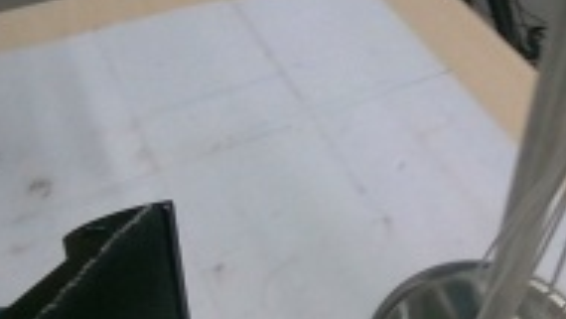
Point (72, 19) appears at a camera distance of 0.689 meters.
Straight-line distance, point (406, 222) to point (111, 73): 0.296 meters.
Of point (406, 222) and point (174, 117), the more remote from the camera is point (174, 117).
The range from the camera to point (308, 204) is 0.476 meters.
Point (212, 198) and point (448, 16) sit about 0.314 meters from each other.
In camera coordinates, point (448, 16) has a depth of 0.641 meters.
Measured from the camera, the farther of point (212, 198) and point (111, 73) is point (111, 73).
